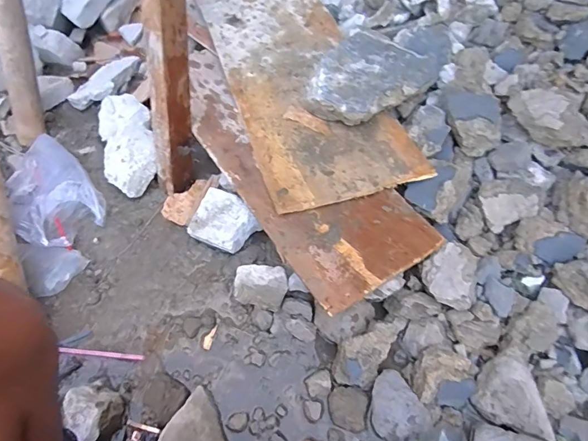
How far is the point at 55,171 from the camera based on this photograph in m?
0.790

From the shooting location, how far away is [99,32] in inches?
46.81

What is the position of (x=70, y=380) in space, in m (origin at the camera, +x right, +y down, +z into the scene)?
(-0.360, 0.257, 0.634)

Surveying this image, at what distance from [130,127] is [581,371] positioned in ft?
3.009

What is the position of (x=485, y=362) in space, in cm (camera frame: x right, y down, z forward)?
(29.2, 21.7, 63.3)

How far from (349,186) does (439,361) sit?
309 millimetres

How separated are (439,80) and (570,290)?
46.3 cm

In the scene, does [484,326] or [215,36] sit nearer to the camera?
[484,326]

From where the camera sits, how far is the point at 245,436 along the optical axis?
1.888 feet

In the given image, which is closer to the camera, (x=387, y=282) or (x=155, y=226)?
(x=387, y=282)

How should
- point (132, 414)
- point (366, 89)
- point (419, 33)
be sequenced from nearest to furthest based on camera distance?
point (132, 414) → point (366, 89) → point (419, 33)

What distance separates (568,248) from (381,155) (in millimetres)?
348

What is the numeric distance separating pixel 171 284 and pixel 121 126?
1.233 ft

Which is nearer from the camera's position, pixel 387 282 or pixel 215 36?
pixel 387 282

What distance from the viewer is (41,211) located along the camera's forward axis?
722 mm

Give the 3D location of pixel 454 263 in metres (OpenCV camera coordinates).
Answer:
(0.257, 0.069, 0.656)

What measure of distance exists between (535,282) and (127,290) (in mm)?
704

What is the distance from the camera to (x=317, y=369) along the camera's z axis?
2.041 ft

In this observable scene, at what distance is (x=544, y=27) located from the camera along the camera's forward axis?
2.826ft

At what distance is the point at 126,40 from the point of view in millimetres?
1180

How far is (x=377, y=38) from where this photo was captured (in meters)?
0.853

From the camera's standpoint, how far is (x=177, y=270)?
72.6cm

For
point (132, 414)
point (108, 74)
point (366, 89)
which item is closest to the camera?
point (132, 414)
